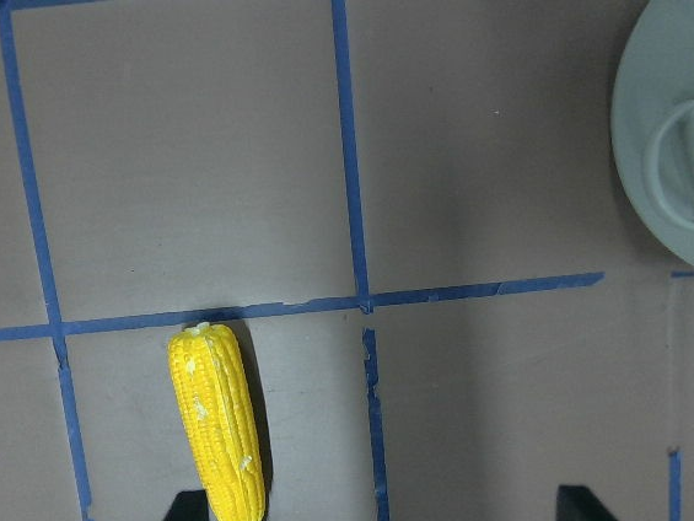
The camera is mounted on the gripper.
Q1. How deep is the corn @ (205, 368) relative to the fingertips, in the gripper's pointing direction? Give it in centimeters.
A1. 23.8

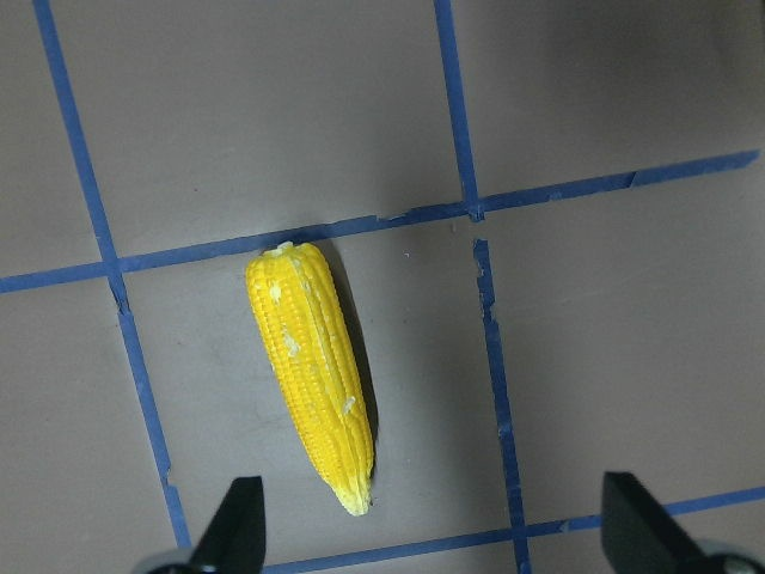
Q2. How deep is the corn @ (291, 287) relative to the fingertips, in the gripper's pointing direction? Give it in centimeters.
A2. 16.4

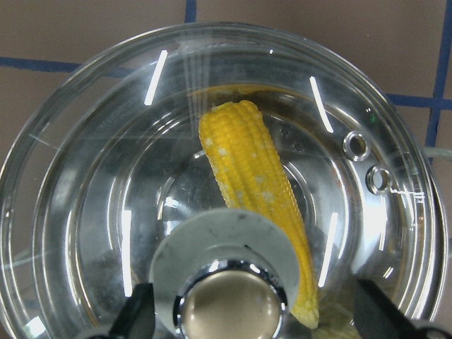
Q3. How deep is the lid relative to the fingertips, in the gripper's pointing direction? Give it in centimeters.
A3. 4.9

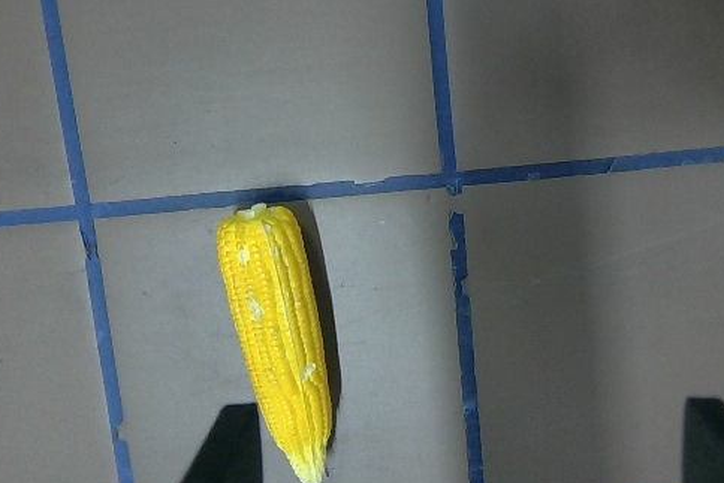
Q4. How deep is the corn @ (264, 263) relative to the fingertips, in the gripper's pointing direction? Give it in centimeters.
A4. 24.6

